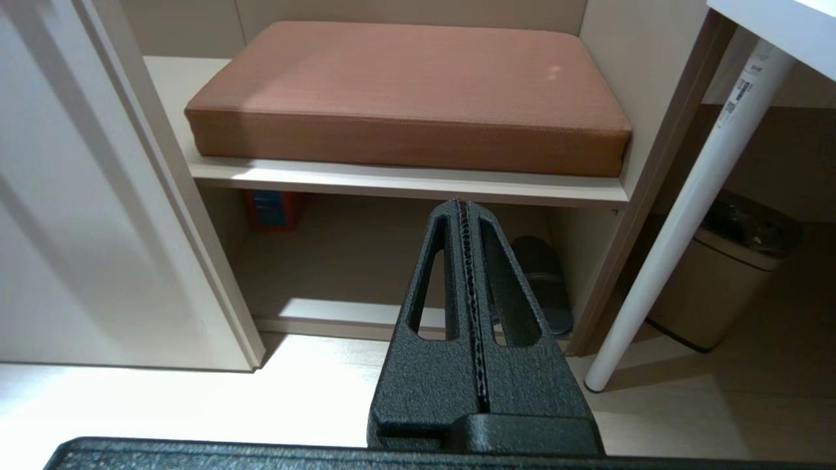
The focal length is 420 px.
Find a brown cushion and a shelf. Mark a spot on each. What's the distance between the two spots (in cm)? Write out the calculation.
Brown cushion: pixel (405, 91), depth: about 67.2 cm
Shelf: pixel (405, 186), depth: about 64.5 cm
Difference across the image: about 15.5 cm
Depth difference = 67.2 - 64.5 = 2.7 cm
Total distance = sqrt(difference across the image^2 + depth difference^2) = sqrt(15.5^2 + 2.7^2) = 15.7 cm
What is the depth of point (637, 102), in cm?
60.4
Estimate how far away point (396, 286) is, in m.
0.968
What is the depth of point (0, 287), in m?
0.704
